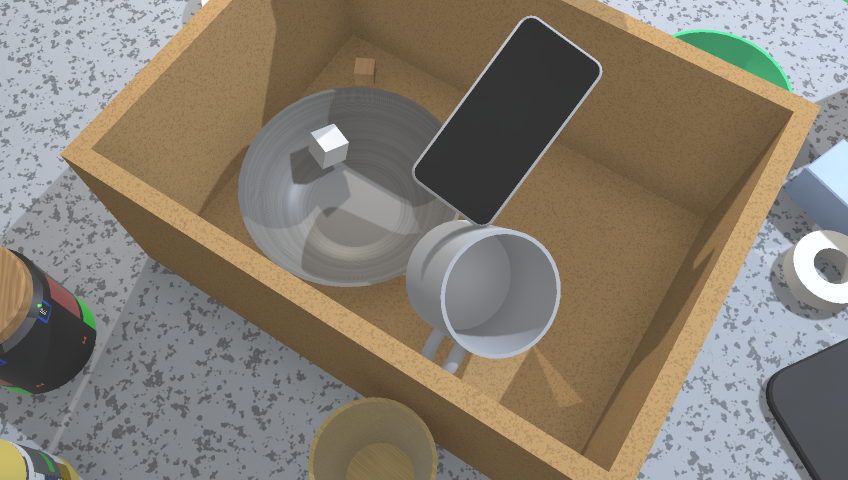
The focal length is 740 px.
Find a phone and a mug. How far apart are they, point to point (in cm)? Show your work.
Phone: pixel (506, 121), depth ≈ 51.0 cm
Mug: pixel (482, 290), depth ≈ 58.5 cm
Gap across the image ≈ 12.2 cm
Depth gap = 58.5 - 51.0 = 7.5 cm
Total distance = √(gap across the image² + depth gap²) = √(12.2² + 7.5²) = 14.3 cm
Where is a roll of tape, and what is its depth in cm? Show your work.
Position in the image: (806, 272)
Opposite edges: (815, 231), (815, 307)
Size in the image = 307 - 231 = 76 px
True size ≈ 6.4 cm
Depth = focal length · true size / size in the image = 740 · 6.4 / 76 = 62.3 cm
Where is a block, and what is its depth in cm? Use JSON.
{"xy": [365, 72], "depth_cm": 68.3}
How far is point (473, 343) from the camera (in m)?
0.54
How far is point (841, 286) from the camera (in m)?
0.60
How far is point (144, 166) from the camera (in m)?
0.54
